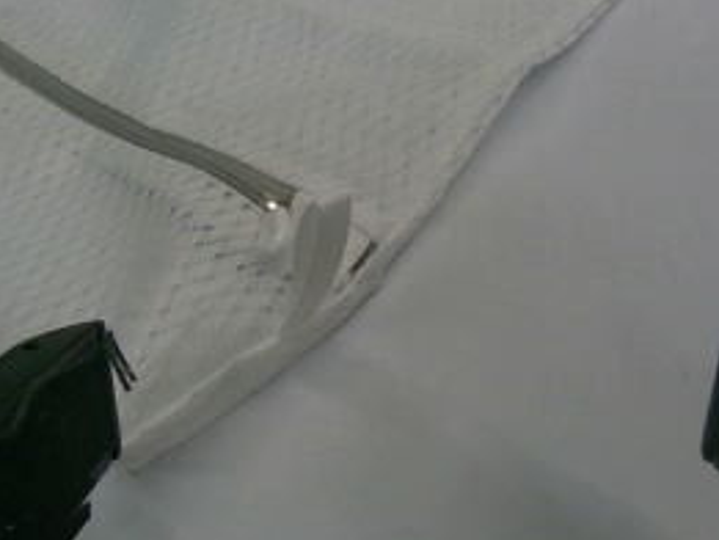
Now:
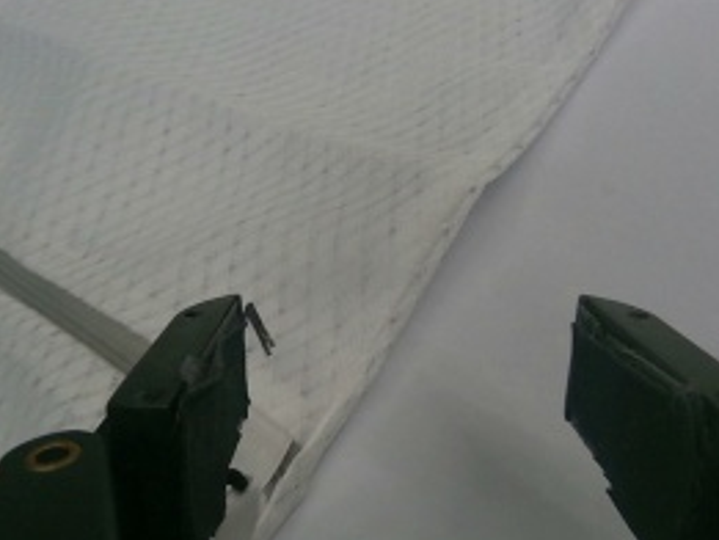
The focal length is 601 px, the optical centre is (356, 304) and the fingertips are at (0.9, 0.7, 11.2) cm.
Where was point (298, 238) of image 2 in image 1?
[378, 99]
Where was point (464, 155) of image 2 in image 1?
[514, 47]
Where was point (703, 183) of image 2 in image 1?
out of view
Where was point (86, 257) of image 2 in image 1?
[199, 117]
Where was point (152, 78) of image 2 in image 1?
out of view
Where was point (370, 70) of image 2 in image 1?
out of view
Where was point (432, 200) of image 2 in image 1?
[487, 74]
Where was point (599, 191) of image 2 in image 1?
[629, 81]
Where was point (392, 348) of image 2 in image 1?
[453, 181]
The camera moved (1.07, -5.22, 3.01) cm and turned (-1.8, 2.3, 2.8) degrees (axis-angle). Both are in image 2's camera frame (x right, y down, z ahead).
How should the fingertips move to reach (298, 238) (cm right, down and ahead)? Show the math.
Same point in image 1: (378, 99)
Lens distortion: small
Without the rotation = (378, 99) rotated by (1.8, -2.3, -2.8) degrees = (343, 78)
Shift in y = 78 - 238 = -160 px
Pixels from centre = 78 - 304 = -226 px
Depth = (focal length * move down - pixels from centre * move ahead) / shift = (601 * (-5.22) - (-226) * 3.01) / (-160) = (-3137.22 - (-680.26)) / (-160) = -2456.96 / (-160) = 15.4 cm
Right of the camera = (x - centre x) * depth / focal length = (298 - 356) * 15.4 / 601 = -1.5 cm
Down from the camera = (y - centre y) * depth / focal length = (238 - 304) * 15.4 / 601 = -1.7 cm
Offset = (right, down, depth) - fingertips = (-1.5, -1.7, 15.4) - (0.9, 0.7, 11.2) = (-2.4, -2.4, 4.2) cm
Would closing now pinch that exact spot? no
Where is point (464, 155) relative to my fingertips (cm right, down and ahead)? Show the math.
Same point in image 1: (514, 47)
Lens distortion: small
Without the rotation = (514, 47) rotated by (1.8, -2.3, -2.8) degrees = (477, 20)
Shift in y = 20 - 155 = -135 px
Pixels from centre = 20 - 304 = -284 px
Depth = (focal length * move down - pixels from centre * move ahead) / shift = (601 * (-5.22) - (-284) * 3.01) / (-135) = (-3137.22 - (-854.84)) / (-135) = -2282.38 / (-135) = 16.9 cm
Right of the camera = (x - centre x) * depth / focal length = (464 - 356) * 16.9 / 601 = 3.0 cm
Down from the camera = (y - centre y) * depth / focal length = (155 - 304) * 16.9 / 601 = -4.2 cm
Offset = (right, down, depth) - fingertips = (3.0, -4.2, 16.9) - (0.9, 0.7, 11.2) = (2.1, -4.9, 5.7) cm
Would closing now pinch that exact spot? no
